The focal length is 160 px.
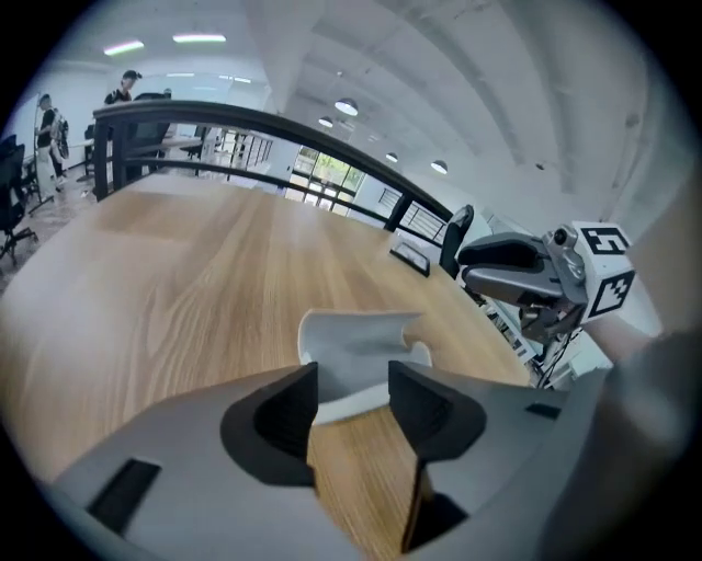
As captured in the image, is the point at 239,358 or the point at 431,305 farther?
the point at 431,305

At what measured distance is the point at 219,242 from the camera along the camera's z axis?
0.755 feet

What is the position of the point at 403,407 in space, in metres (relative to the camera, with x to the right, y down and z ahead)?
(0.027, 0.066, 0.072)

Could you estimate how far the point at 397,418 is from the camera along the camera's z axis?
2.92 inches

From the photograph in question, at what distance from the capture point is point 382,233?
67.9 centimetres

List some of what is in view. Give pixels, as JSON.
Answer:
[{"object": "glasses case", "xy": [358, 343]}]

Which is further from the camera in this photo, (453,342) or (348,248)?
(348,248)

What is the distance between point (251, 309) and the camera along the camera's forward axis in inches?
6.99

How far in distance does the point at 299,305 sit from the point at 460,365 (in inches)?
11.75

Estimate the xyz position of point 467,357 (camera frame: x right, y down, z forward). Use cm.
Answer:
(23.8, 15.7, 27.8)

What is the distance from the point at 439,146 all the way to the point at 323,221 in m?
6.32

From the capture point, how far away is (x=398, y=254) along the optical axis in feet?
1.76

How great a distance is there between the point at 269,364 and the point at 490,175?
607.4 cm

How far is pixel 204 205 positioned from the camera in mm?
287

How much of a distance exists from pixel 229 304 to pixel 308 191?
2.123 ft

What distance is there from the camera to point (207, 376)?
106mm

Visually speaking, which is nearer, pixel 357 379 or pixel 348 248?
pixel 357 379

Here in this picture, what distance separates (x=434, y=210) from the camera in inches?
35.42
